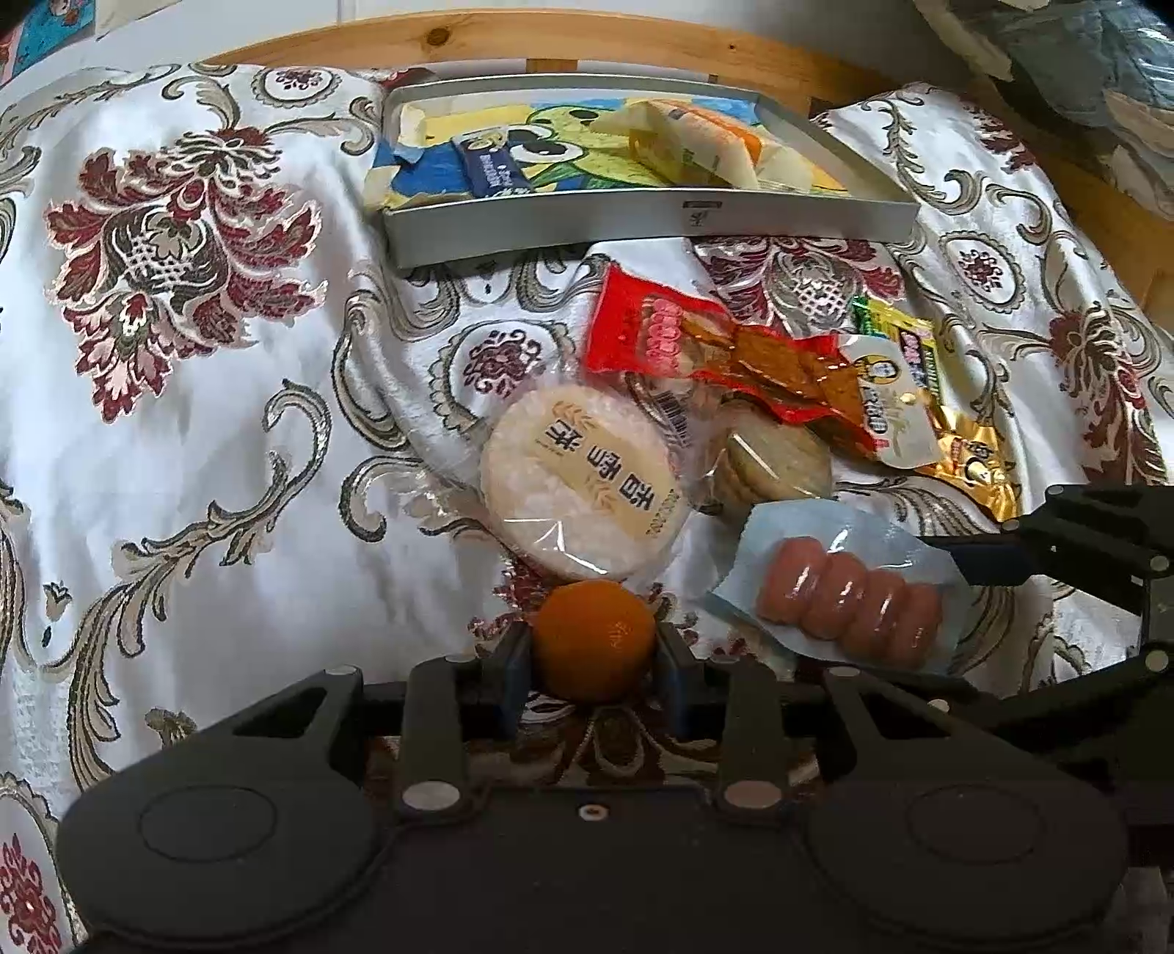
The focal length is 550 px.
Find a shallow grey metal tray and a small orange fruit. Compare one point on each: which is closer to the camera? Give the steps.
Shallow grey metal tray: at (878, 210), depth ≈ 28.4 cm
Small orange fruit: at (593, 630), depth ≈ 14.0 cm
Depths: 14.0 < 28.4
Answer: small orange fruit
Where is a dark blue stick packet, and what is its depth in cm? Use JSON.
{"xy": [491, 170], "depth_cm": 28.7}
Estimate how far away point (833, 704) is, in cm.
8.3
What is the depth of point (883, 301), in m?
0.288
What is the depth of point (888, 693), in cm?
8.4
